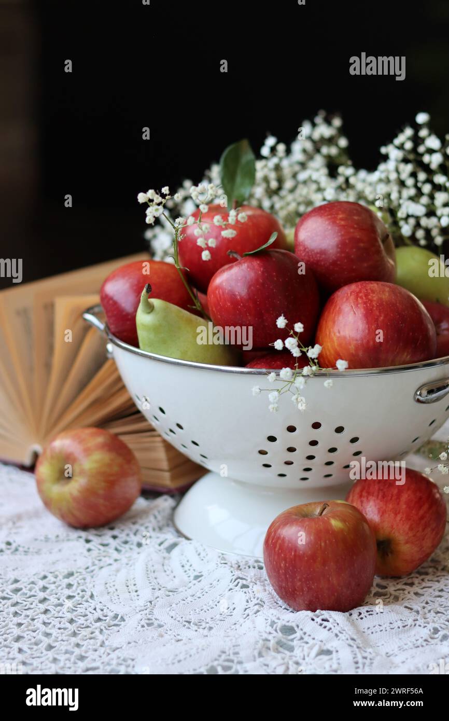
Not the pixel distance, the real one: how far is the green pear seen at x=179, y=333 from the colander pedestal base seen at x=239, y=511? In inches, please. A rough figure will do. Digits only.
5
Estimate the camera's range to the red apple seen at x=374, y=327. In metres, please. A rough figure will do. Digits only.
0.70
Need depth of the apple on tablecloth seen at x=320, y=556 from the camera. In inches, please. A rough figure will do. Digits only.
27
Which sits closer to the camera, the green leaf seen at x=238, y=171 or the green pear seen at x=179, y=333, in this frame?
green pear
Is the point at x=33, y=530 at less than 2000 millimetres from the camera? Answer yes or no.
yes
